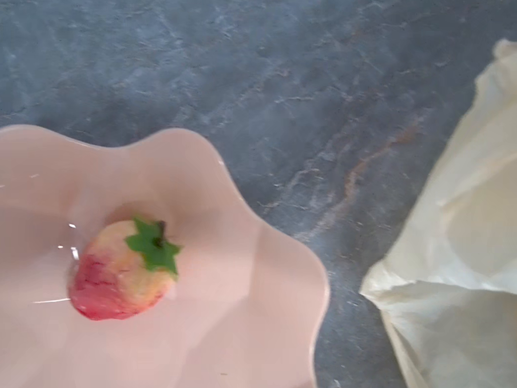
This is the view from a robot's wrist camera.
### In a left-to-right scan of the image, is the strawberry at (125,275) met before or after the midpoint?
(A) before
(B) after
A

### Which half of a non-mirrored copy of this photo contains the strawberry at (125,275), right or left?
(A) left
(B) right
A

